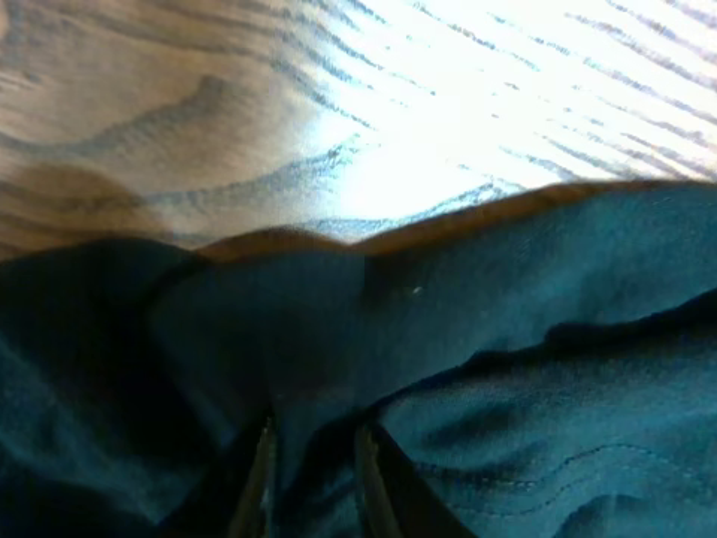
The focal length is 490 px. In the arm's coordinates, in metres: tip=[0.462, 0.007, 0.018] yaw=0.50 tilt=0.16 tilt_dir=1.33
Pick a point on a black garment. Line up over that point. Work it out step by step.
Black garment: at (560, 348)
Going straight down, the gripper lands at: (309, 409)
Offset right in the image ≈ 0.059 m
Offset up in the image ≈ 0.010 m
Image right, in the arm's axes = (cos(yaw), sin(yaw)) = (cos(0.50), sin(0.50)) = (0.878, 0.479)
Image up, in the arm's axes = (-sin(yaw), cos(yaw)) = (-0.479, 0.878)
Move = offset right * image right + offset up * image up = 0.059 * (0.878, 0.479) + 0.010 * (-0.479, 0.878) = (0.047, 0.037) m
New position = tip + move = (0.462, 0.007) + (0.047, 0.037) = (0.509, 0.044) m
Length of the move = sqrt(0.047^2 + 0.037^2) = 0.060 m
Lined up already (within 0.02 m)? 0.060 >= 0.02, so no
